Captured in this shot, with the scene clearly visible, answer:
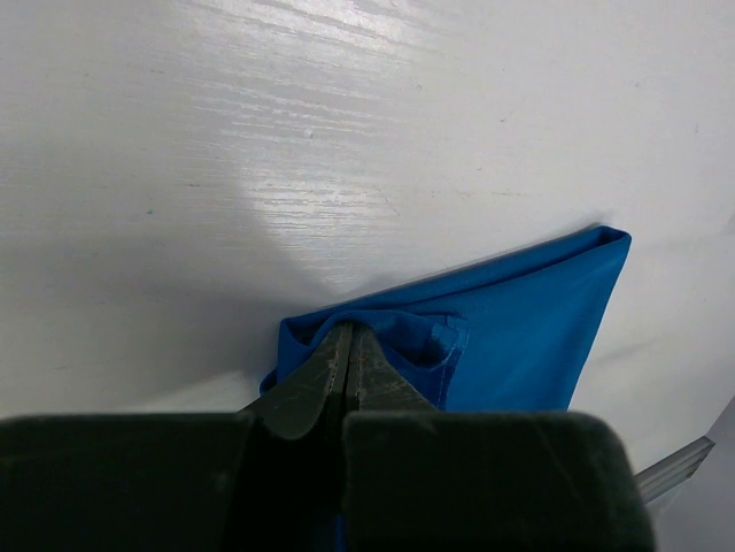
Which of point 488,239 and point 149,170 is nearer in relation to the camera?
point 149,170

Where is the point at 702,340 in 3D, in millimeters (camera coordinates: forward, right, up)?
(379, 283, -50)

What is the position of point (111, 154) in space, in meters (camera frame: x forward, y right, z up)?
(0.094, -0.055, 0.027)

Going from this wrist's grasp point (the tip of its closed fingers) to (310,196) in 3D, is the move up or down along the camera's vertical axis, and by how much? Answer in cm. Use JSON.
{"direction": "up", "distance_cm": 4.0}

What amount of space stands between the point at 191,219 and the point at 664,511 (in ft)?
2.772

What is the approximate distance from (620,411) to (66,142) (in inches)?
15.62

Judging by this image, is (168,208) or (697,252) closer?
(168,208)

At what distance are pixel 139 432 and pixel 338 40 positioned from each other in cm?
10.1

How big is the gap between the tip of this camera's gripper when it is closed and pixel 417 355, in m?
0.033

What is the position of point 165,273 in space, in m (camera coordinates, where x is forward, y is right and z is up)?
(0.113, -0.052, 0.002)

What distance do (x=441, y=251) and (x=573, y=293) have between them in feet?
0.286

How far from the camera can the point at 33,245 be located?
0.095m

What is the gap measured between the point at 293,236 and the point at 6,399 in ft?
0.266

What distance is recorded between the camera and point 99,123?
0.090 m

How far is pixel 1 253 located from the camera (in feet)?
0.305

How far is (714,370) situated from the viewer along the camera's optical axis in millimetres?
454

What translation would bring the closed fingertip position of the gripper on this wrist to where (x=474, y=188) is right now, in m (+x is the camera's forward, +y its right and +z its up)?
(0.003, 0.041, 0.048)

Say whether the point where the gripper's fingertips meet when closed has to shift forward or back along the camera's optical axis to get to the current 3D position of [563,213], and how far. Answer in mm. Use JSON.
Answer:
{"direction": "forward", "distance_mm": 36}

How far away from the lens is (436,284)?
164 mm

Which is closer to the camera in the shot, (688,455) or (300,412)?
(300,412)

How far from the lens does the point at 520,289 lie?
18.8 centimetres

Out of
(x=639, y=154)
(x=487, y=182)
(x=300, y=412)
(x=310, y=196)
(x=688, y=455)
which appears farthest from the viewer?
(x=688, y=455)

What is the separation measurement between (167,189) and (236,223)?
1.9cm

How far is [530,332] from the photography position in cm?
21.1

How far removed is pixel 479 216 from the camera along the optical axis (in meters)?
0.161

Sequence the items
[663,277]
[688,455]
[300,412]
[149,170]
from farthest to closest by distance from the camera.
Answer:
[688,455], [663,277], [149,170], [300,412]

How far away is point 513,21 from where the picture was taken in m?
0.128
